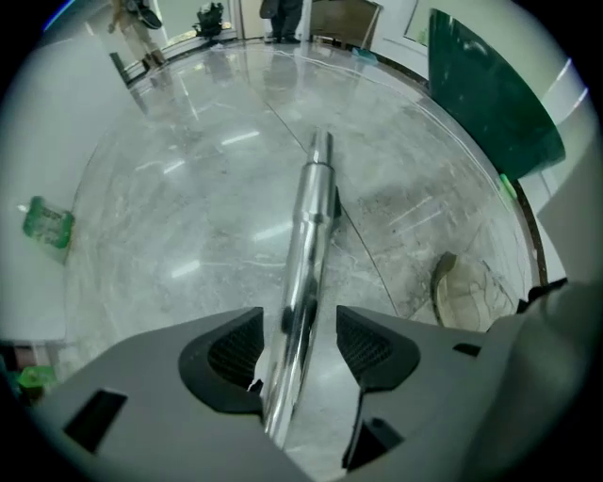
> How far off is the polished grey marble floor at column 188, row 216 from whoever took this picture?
Around 151 millimeters.
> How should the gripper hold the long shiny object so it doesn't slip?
Grip firmly across its sides with the ridged pads
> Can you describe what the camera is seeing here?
A fisheye view shows two gripper jaws on either side of a shiny cylindrical metal object, above a glossy, marble-patterned surface. A dark green object stands at the upper right, with a clear, curved item at the lower right. At the top, parts of people are visible in the background.
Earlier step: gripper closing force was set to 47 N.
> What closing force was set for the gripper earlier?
47 N
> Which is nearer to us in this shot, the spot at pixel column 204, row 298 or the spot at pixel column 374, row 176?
The spot at pixel column 204, row 298.
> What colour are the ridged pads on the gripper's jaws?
Black
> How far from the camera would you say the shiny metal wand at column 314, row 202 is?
Around 136 millimeters.
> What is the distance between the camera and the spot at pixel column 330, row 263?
Around 154 millimeters.
